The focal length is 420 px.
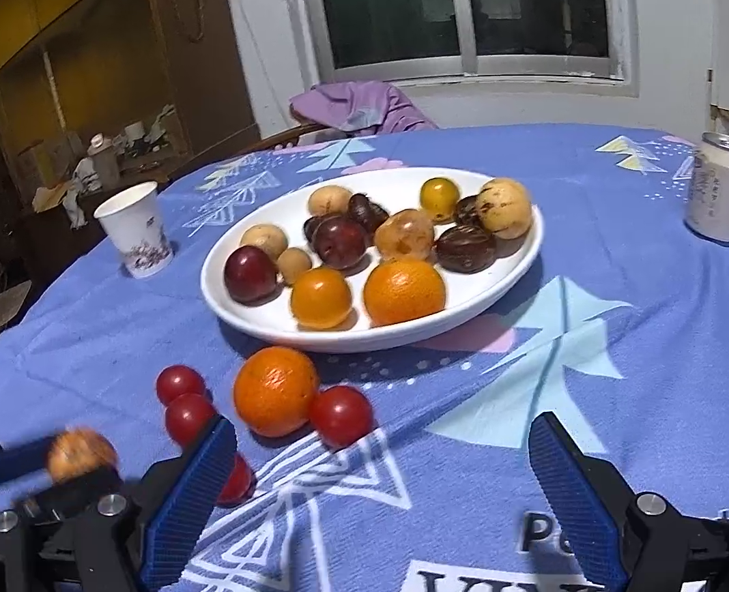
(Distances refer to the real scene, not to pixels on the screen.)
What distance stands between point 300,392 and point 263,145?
3.688 feet

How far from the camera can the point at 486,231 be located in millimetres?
283

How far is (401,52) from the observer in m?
1.356

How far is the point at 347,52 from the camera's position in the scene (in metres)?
1.410

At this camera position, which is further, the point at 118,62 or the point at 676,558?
the point at 118,62

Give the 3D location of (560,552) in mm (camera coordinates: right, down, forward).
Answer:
(76, 101, 130)

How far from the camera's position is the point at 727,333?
0.192 meters

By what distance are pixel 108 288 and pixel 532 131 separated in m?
0.596

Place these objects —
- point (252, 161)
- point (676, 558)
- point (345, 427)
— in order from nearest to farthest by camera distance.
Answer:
1. point (676, 558)
2. point (345, 427)
3. point (252, 161)

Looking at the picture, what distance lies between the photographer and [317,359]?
0.251 metres

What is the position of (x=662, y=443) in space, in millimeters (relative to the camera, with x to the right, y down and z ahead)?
(140, 70, 153)

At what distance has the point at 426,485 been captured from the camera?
6.74 inches

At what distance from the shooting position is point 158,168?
1152 mm

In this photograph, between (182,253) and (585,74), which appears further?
(585,74)

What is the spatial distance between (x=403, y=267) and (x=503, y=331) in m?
0.075

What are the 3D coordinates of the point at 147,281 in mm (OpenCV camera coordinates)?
(-222, -16, 391)

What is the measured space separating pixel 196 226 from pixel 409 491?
427mm

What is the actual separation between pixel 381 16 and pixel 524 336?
148.7 centimetres

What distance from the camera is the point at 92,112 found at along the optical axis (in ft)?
4.903

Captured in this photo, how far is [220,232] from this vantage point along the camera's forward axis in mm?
453

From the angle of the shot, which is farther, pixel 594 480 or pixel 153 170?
pixel 153 170

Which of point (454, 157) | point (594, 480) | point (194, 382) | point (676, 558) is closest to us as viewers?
point (676, 558)

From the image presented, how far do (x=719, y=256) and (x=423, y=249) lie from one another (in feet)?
0.841
